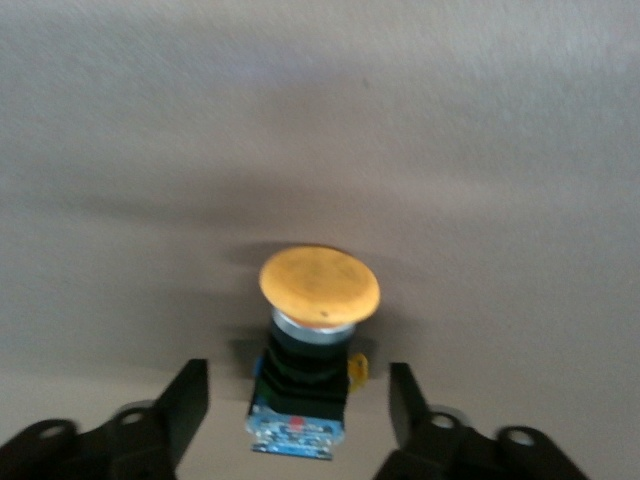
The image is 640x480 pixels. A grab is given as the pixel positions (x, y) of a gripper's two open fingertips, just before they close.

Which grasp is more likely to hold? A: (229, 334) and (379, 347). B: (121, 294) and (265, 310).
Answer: A

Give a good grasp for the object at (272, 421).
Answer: [[233, 331], [376, 351]]

